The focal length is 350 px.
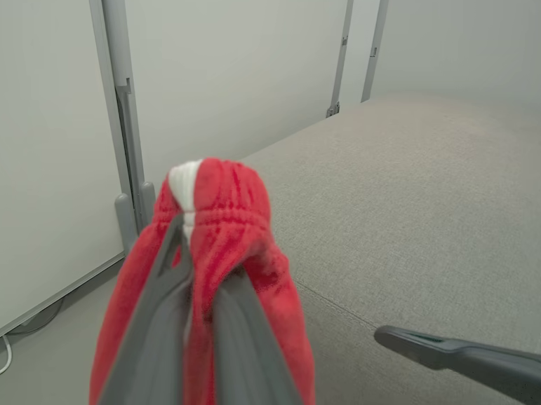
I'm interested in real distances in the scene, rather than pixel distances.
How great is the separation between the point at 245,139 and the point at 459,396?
913mm

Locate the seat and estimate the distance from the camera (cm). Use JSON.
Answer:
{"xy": [425, 203], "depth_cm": 55.4}

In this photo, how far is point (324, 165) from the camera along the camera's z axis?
65.6 centimetres

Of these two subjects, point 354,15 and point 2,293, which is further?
point 354,15

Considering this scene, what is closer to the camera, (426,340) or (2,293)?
(426,340)

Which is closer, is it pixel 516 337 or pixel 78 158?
pixel 516 337

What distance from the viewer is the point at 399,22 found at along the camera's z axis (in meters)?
1.403

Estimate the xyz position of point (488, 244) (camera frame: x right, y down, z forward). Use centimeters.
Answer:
(27.5, 5.5, 48.6)

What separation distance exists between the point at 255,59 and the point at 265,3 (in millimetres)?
153

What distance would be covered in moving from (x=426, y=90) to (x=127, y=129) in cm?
121.3

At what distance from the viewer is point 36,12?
489 millimetres

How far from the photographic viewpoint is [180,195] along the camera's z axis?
0.264 feet

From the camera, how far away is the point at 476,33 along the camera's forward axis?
1.289m

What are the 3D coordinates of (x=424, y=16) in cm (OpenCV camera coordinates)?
(56.3, -68.9, 135.0)

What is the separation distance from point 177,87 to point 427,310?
69.5 centimetres

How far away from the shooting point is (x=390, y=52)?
4.830 feet

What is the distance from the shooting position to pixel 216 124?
982 millimetres

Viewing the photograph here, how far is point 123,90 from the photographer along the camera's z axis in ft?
2.240

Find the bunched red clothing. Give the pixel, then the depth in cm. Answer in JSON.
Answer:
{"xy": [221, 188], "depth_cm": 8.0}
